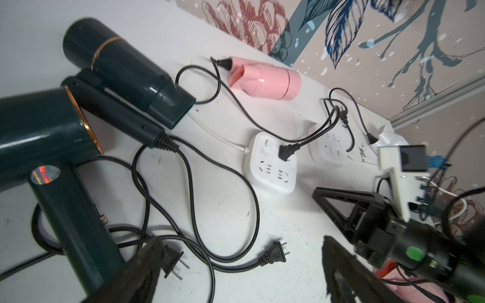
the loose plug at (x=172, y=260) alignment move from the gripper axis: 8.2 cm to the left, then 11.4 cm down
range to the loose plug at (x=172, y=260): 20.2 cm
